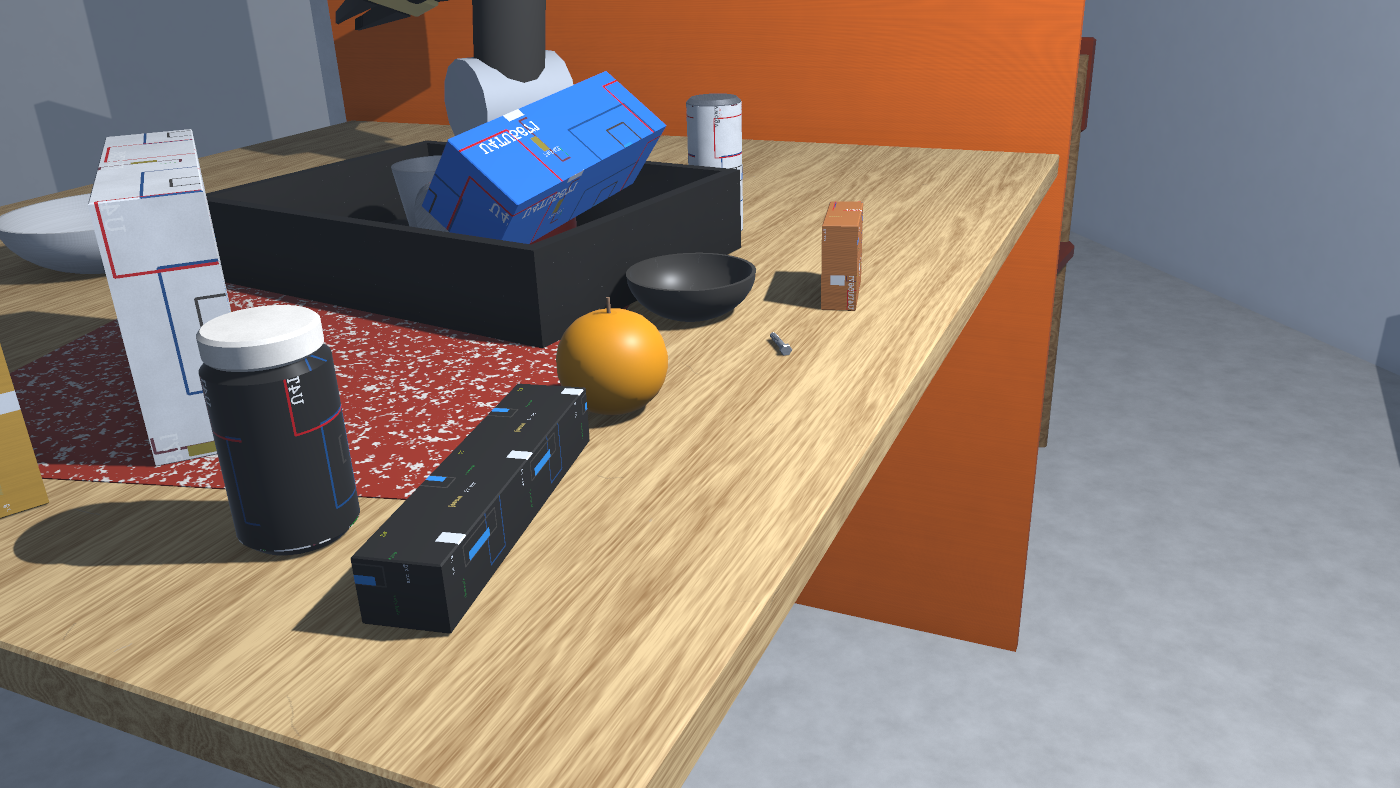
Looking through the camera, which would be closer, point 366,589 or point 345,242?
point 366,589

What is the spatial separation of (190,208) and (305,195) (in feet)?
1.58

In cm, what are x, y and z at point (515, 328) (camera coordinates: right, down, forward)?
(-13.8, -4.9, 80.8)

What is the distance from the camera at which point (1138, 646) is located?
1.70m

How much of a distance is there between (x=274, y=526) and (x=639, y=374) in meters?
0.23

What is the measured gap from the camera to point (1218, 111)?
3.13 m

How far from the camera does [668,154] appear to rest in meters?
1.47

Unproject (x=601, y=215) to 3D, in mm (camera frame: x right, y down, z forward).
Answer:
(-100, -181, 1092)

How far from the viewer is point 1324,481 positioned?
2.17 meters

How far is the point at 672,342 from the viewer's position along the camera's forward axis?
2.643ft

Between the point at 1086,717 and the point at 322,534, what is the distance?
1320 mm

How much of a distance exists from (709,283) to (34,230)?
68.7 cm

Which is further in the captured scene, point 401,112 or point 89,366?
point 401,112

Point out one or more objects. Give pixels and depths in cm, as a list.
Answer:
- jar (278, 428): 51.2 cm

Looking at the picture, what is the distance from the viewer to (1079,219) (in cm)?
387.5

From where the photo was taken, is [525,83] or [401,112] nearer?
[525,83]

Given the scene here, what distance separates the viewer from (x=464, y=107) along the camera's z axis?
127.2 centimetres

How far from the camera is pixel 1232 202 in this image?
3.12 meters
